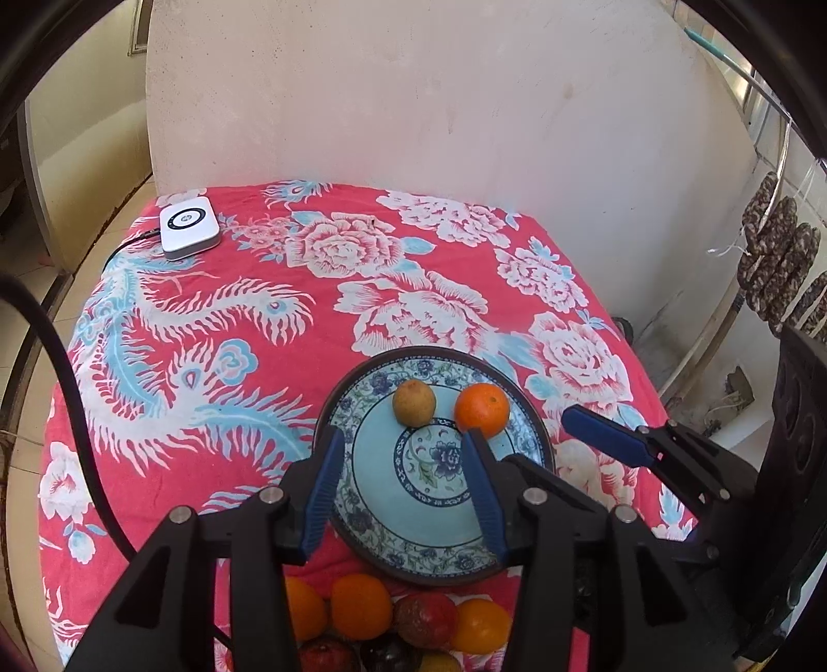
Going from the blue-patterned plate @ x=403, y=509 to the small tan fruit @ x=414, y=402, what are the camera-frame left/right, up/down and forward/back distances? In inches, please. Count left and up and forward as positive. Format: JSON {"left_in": -0.3, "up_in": 2.3, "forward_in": 0.7}
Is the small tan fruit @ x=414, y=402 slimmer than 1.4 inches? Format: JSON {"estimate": true}
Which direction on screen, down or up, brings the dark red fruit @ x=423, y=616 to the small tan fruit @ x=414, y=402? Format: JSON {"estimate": "up"}
